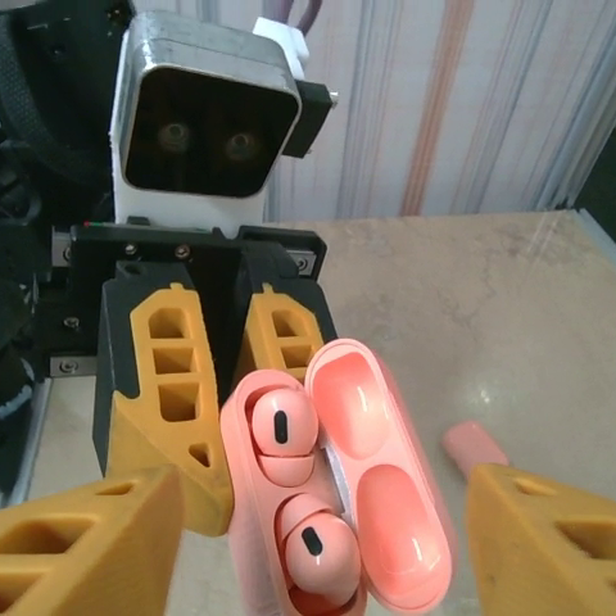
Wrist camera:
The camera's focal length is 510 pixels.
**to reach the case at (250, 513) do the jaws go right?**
no

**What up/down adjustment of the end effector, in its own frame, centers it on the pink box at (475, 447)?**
The gripper should go 25.4 centimeters down.

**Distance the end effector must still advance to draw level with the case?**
0.9 centimeters from the fingertips.

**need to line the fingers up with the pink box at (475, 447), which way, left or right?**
Right, that's it.

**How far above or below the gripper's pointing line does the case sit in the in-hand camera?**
You need 1.7 centimeters down.

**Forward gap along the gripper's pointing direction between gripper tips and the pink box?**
About 29.0 centimeters along the axis.

